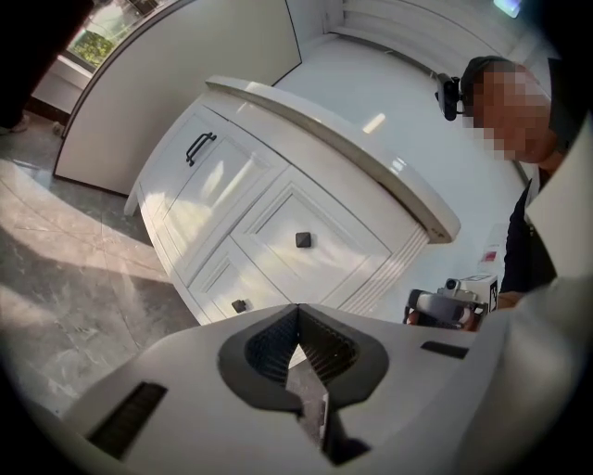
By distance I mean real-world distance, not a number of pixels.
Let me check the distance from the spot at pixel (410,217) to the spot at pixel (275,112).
Just about 17.3in.
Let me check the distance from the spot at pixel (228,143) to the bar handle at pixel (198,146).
Just about 4.0in.
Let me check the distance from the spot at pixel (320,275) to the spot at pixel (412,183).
Just about 10.4in.
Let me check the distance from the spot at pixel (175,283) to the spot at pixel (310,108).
Just about 24.4in.
